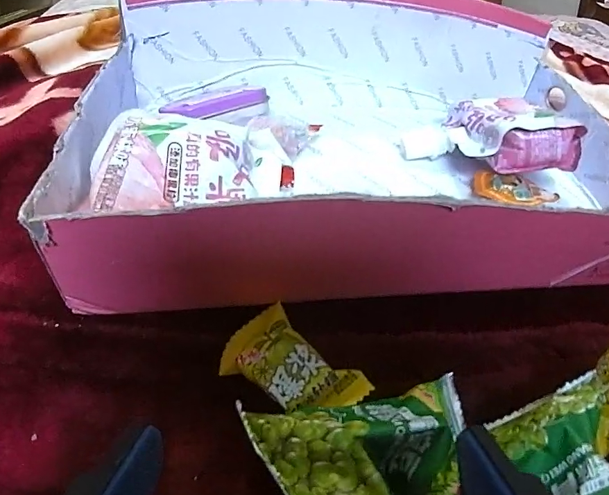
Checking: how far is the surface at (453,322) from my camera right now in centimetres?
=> 16.1 cm
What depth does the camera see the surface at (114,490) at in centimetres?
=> 7.3 cm
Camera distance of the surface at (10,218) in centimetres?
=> 16.8 cm
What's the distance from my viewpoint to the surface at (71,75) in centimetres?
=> 30.2 cm
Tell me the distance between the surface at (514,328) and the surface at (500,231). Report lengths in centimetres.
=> 5.1 cm
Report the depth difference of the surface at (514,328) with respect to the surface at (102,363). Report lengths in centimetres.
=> 2.6 cm
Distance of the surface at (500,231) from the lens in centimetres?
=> 13.4 cm
